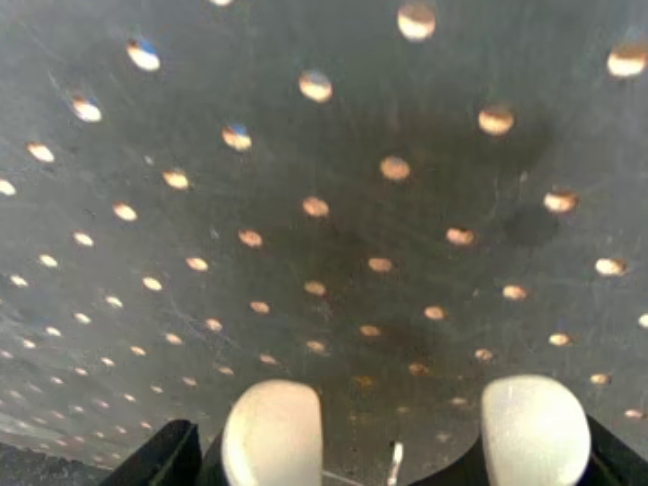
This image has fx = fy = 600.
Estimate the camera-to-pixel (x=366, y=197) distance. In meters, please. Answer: 0.102
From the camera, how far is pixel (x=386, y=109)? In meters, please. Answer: 0.087
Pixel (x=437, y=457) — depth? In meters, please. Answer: 0.184
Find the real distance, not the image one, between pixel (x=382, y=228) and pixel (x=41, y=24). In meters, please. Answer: 0.063
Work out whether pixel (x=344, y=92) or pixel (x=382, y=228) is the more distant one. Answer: pixel (x=382, y=228)
